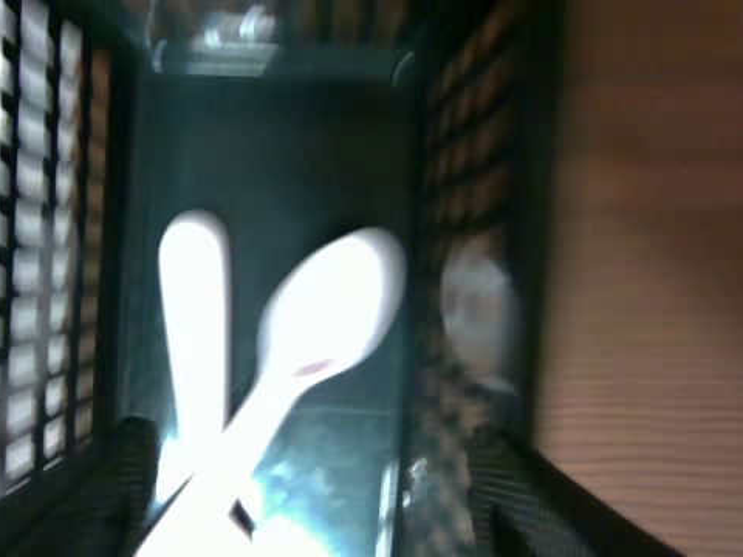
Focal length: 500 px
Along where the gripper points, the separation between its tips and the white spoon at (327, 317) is 0.073 metres.
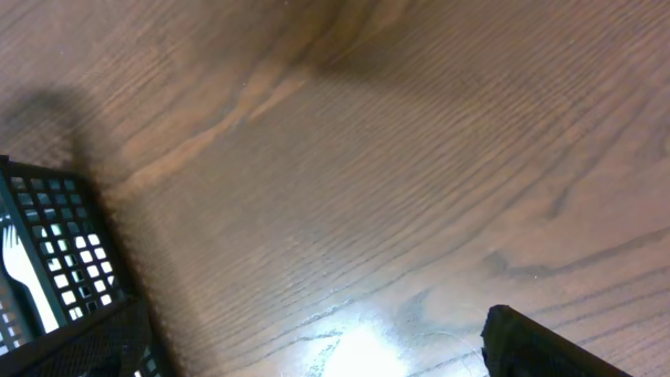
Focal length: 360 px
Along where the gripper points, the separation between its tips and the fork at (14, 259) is 0.188 metres.
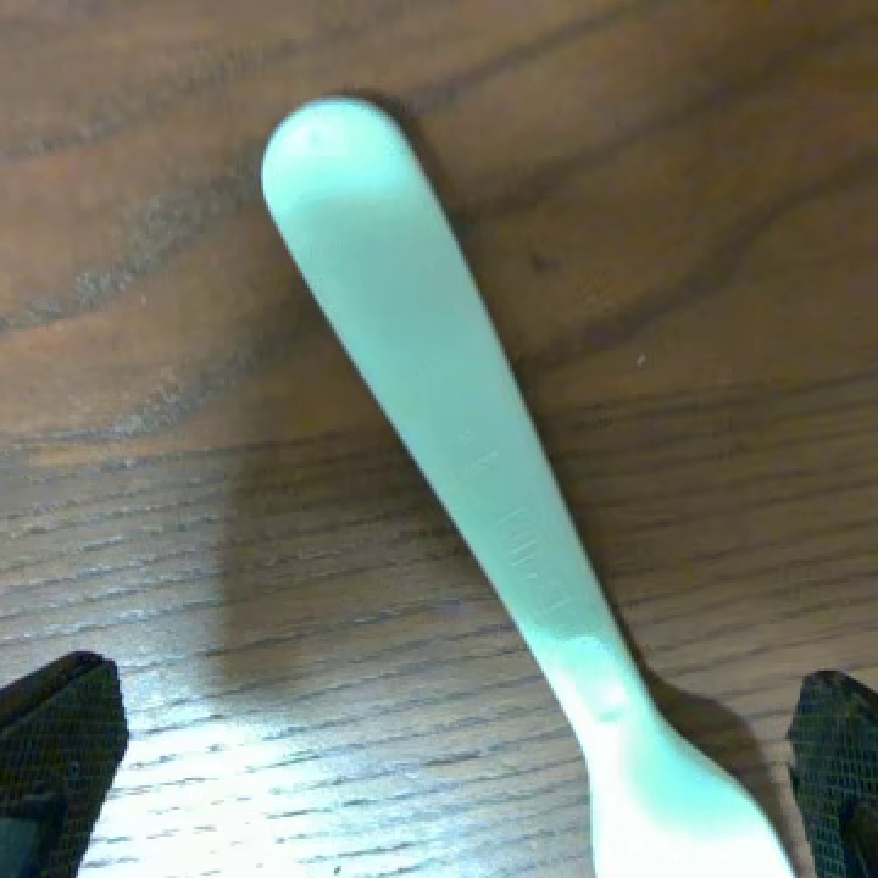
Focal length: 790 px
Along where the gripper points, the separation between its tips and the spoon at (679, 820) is 0.011 metres.
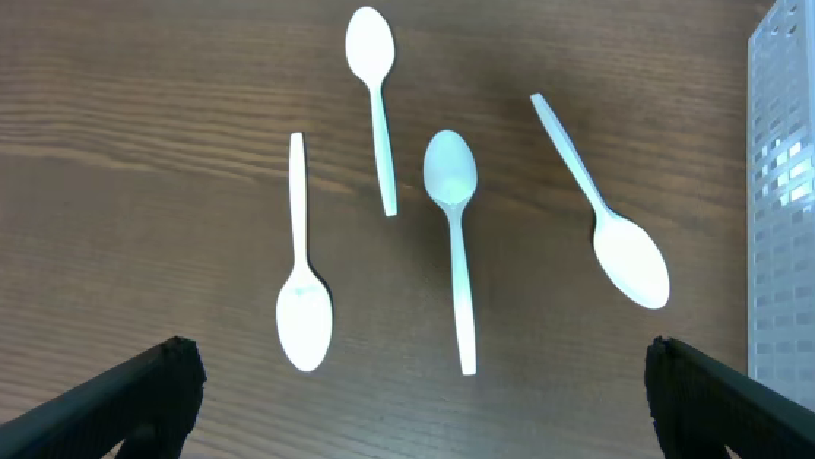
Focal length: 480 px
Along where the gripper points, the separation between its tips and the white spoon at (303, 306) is 0.182 metres.
